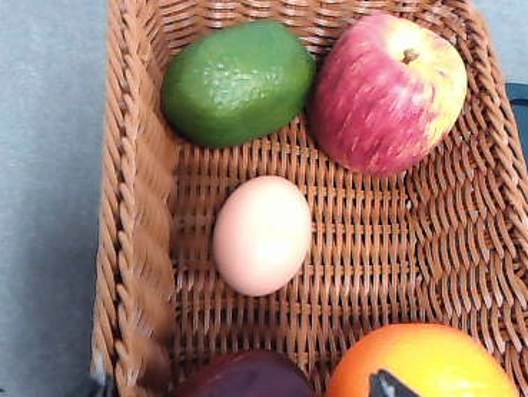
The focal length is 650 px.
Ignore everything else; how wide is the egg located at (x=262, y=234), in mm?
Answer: 44 millimetres
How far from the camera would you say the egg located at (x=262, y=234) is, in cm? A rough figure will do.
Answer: 28 centimetres
